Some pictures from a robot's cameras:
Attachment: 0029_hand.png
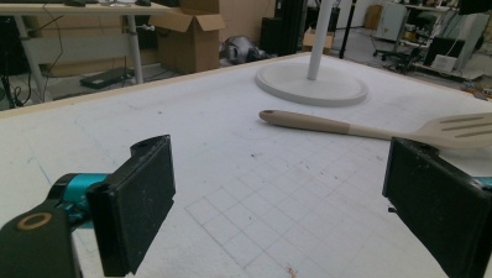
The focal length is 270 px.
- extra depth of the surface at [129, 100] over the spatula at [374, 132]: 5.2 centimetres.
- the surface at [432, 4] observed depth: 346.7 centimetres.
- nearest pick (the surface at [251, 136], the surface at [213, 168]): The surface at [213, 168].
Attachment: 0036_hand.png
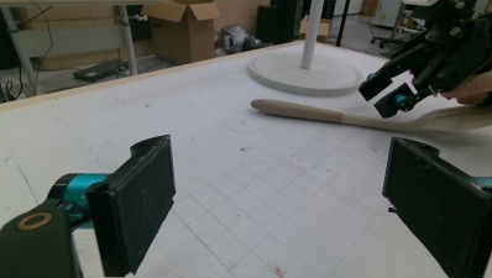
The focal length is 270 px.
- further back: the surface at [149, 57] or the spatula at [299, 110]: The surface at [149, 57].
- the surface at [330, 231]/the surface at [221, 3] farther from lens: The surface at [221, 3].
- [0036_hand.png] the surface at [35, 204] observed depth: 21.0 centimetres.
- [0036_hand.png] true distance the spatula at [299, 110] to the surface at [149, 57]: 252.1 centimetres.
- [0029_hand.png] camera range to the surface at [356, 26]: 515.7 centimetres.
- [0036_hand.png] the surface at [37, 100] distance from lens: 35.7 centimetres.
